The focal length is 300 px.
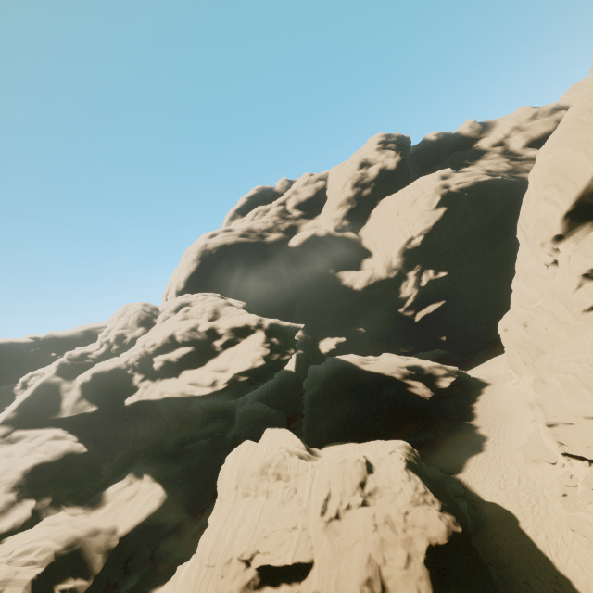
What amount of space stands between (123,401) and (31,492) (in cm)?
1087

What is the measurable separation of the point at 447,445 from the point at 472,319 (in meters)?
42.6

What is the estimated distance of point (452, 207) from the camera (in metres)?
64.1

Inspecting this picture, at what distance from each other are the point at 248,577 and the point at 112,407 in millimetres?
31200

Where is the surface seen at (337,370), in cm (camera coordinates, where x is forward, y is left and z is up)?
(4006, -557, -995)

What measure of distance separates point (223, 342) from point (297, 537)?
24896 mm

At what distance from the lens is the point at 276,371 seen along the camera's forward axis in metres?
32.3

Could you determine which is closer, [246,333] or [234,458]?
[234,458]

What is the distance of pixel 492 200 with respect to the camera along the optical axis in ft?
211

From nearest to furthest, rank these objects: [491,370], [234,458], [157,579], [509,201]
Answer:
[234,458], [157,579], [491,370], [509,201]

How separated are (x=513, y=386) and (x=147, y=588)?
3939cm

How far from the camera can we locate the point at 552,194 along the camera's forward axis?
25.4 metres

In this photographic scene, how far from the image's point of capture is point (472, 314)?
206 ft

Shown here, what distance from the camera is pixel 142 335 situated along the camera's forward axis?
45.0 meters

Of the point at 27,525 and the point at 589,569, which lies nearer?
the point at 589,569

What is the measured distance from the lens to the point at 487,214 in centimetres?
6444

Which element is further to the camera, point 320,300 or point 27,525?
point 320,300

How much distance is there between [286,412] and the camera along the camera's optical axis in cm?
5512

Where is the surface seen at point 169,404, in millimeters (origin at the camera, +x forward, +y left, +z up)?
(34188, 14690, -12446)

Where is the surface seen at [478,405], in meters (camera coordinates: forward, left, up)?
(33.22, -20.40, -12.20)

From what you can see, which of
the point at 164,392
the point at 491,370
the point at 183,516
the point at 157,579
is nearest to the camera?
the point at 157,579

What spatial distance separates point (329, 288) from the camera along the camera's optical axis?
3068 inches

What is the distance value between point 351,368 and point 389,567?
90.3 ft
